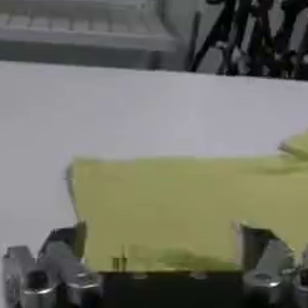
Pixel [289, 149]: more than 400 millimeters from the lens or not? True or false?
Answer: True
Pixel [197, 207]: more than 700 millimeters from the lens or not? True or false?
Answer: False
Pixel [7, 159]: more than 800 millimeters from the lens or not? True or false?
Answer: False
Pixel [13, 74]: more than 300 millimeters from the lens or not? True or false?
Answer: True
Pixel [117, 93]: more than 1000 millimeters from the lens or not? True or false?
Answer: False
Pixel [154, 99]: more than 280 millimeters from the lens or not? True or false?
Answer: True
